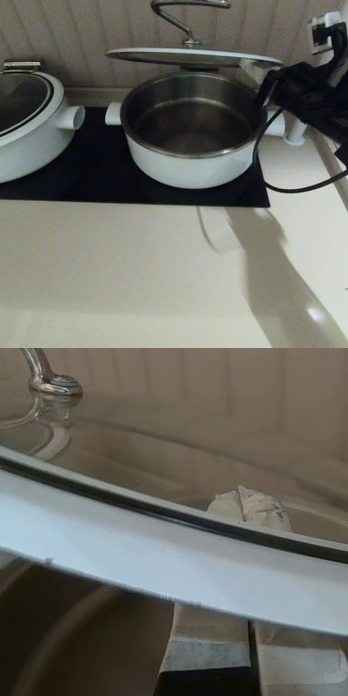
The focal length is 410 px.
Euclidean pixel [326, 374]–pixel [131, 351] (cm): 28
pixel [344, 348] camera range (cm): 33
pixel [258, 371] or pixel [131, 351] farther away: pixel [131, 351]
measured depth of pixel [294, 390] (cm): 39
